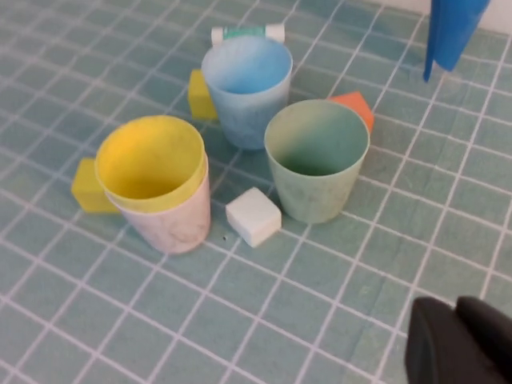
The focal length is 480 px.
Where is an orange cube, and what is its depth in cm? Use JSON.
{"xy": [354, 100], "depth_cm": 46.1}
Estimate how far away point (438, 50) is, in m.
0.483
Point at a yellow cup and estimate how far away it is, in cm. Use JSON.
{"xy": [150, 160], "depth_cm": 39.2}
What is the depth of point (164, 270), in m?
0.416
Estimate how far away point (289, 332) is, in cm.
38.1
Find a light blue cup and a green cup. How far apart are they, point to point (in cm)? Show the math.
Light blue cup: pixel (246, 70), depth ≈ 46.1 cm
Green cup: pixel (317, 139), depth ≈ 42.1 cm
Gap in the image plane ≈ 9.5 cm
Depth gap = 46.1 - 42.1 = 4.0 cm
Distance = √(gap in the image plane² + depth gap²) = √(9.5² + 4.0²) = 10.3 cm
